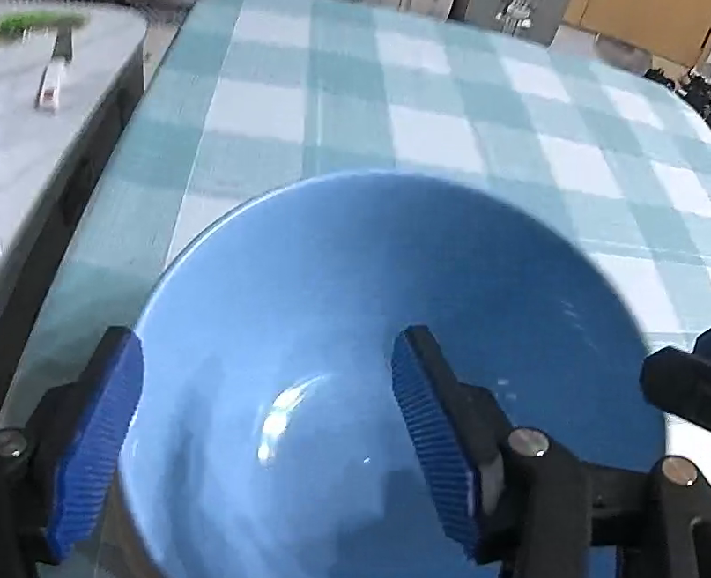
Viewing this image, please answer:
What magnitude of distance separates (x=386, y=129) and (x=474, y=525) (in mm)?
396

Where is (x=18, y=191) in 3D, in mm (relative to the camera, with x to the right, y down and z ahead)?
(-295, -78, 404)

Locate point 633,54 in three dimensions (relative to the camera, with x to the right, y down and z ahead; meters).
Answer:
(1.259, -0.945, 1.985)

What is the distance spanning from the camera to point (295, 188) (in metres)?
0.18

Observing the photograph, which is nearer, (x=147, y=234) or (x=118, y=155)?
(x=147, y=234)

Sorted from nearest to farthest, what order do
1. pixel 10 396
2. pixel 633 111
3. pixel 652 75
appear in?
pixel 10 396, pixel 633 111, pixel 652 75

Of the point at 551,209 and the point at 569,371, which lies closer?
the point at 569,371

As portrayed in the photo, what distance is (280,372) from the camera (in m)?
0.20

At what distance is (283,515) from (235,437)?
33 mm

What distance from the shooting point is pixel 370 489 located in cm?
19.7

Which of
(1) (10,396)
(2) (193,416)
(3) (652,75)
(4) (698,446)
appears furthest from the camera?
(3) (652,75)

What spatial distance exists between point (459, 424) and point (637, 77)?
75.8 centimetres

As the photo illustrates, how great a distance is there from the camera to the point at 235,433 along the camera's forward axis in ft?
0.60

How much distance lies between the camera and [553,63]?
0.60m

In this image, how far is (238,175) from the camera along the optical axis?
1.181 ft

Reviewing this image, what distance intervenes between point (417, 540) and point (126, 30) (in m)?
0.67

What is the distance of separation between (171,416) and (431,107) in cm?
39.6

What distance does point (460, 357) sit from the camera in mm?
218

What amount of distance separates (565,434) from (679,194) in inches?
16.95

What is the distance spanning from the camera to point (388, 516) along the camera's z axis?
19.2cm

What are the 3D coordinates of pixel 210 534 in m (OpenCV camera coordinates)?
(-0.041, 0.077, 0.150)

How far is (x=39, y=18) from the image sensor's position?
548 millimetres
